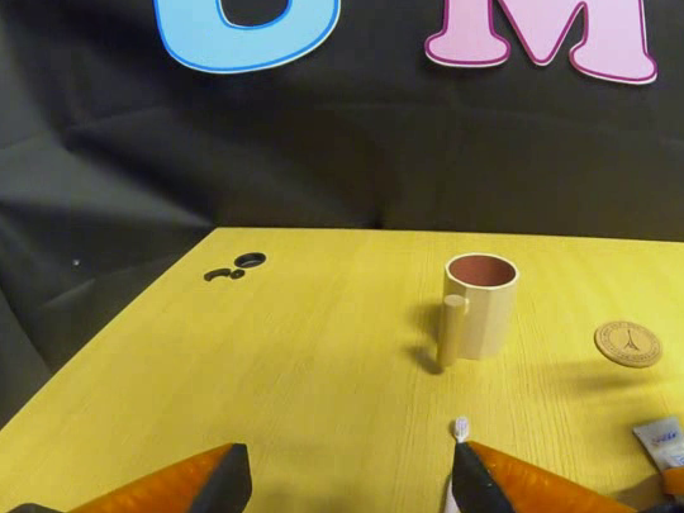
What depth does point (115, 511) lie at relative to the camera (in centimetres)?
8.4

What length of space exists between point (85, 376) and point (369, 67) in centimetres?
58.9

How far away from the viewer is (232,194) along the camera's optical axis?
0.69 metres

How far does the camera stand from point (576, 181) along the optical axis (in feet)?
1.86

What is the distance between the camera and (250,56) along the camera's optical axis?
524 millimetres

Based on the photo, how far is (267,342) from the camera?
0.45 meters

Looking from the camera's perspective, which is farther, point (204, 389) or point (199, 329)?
point (199, 329)

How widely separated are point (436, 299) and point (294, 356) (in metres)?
0.20

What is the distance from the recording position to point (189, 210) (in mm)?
720

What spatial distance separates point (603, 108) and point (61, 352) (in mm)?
1107

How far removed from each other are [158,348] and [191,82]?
0.46 meters

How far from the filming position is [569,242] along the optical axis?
62.6 centimetres

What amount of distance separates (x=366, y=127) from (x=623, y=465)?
578 millimetres

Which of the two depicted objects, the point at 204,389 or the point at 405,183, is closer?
the point at 204,389

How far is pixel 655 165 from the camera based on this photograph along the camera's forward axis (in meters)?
0.51

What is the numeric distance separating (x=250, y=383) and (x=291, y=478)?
132 mm

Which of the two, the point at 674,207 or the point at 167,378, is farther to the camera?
the point at 674,207

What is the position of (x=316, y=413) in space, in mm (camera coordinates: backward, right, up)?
(-342, -24, -161)

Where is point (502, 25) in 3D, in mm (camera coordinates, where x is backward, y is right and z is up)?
(-445, 217, 364)

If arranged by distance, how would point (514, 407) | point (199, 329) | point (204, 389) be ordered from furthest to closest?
point (199, 329), point (204, 389), point (514, 407)

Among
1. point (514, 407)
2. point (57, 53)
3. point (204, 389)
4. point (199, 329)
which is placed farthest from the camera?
point (57, 53)

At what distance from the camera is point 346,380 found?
38.2 cm

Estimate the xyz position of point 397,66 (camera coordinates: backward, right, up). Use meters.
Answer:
(-0.515, 0.076, 0.306)
